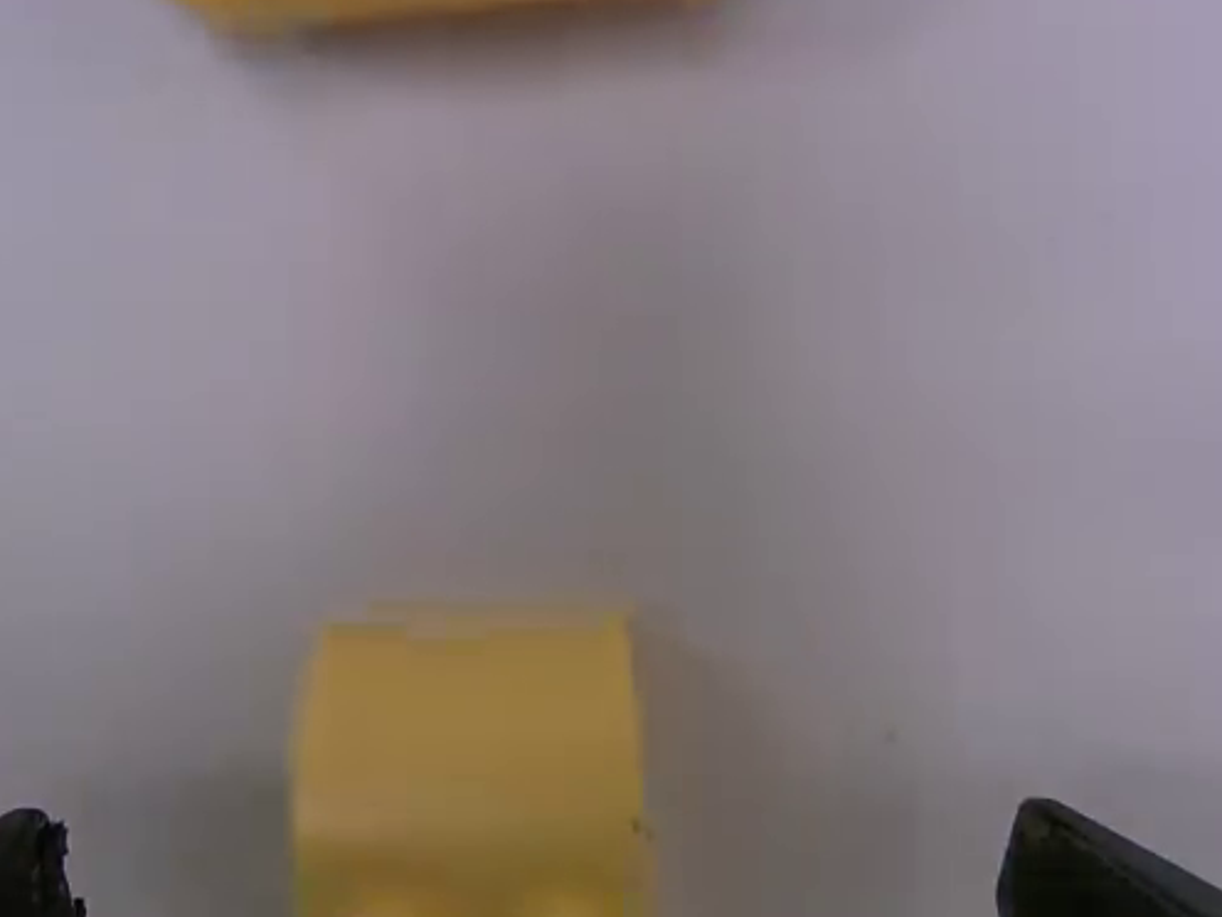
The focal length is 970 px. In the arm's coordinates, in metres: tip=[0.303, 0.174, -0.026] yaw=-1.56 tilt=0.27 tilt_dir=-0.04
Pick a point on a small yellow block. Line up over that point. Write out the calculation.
Small yellow block: pixel (471, 758)
Where the gripper would land: (534, 863)
Gap right in the image ≈ -0.005 m
Gap up in the image ≈ 0.016 m
Image right, in the arm's axes = (cos(yaw), sin(yaw)) = (cos(-1.56), sin(-1.56)) = (0.011, -1.000)
Image up, in the arm's axes = (-sin(yaw), cos(yaw)) = (1.000, 0.011)
Move = gap right × image right + gap up × image up = -0.005 × (0.011, -1.000) + 0.016 × (1.000, 0.011) = (0.016, 0.005) m
Target = tip + move = (0.303, 0.174) + (0.016, 0.005) = (0.319, 0.179) m
Length of the move = √(0.016² + 0.005²) = 0.017 m
Already lined up (within 0.02 m)? 0.017 < 0.02, so yes
